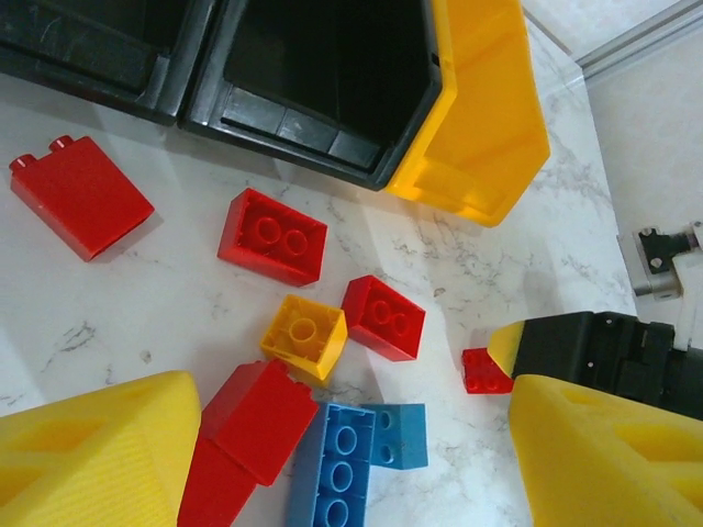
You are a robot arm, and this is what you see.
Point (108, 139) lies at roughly 19 centimeters from the camera.
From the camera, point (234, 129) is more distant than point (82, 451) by 13 centimeters.
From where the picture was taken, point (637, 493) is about 5 centimeters away.
